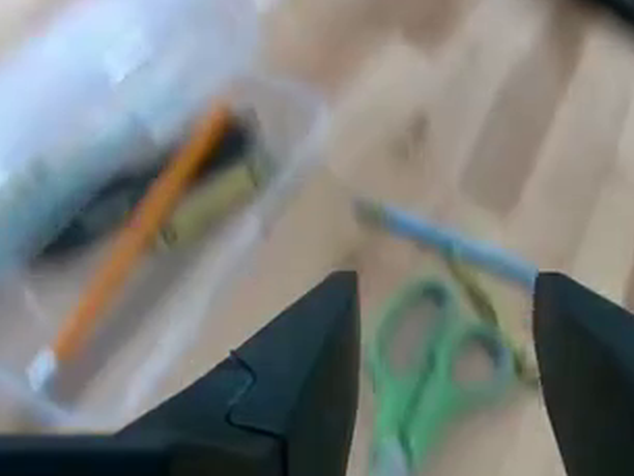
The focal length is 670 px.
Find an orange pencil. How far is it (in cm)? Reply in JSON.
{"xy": [170, 185], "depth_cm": 34.2}
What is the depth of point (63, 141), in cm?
34.6
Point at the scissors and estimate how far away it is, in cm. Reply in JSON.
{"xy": [423, 396], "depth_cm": 32.9}
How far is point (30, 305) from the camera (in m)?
0.294
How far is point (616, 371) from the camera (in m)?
0.074
